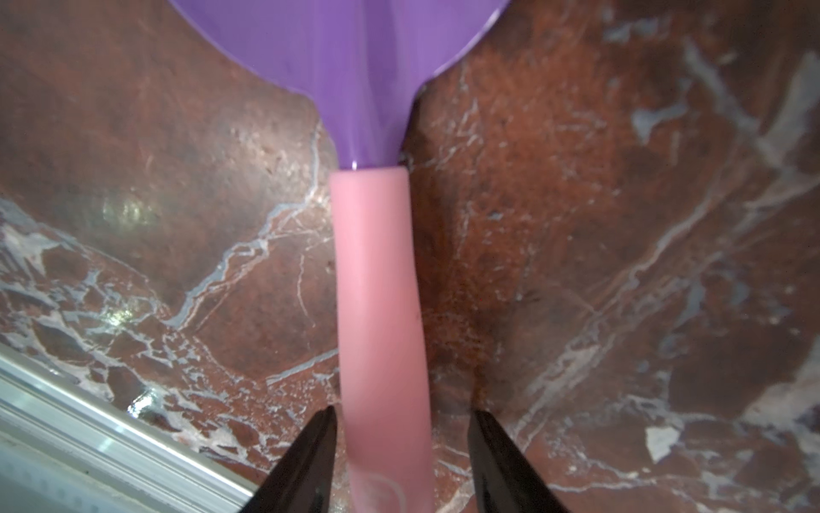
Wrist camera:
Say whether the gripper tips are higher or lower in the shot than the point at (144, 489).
Higher
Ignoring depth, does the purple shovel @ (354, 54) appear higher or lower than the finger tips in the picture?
Higher
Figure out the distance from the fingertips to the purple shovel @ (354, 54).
Around 4 inches
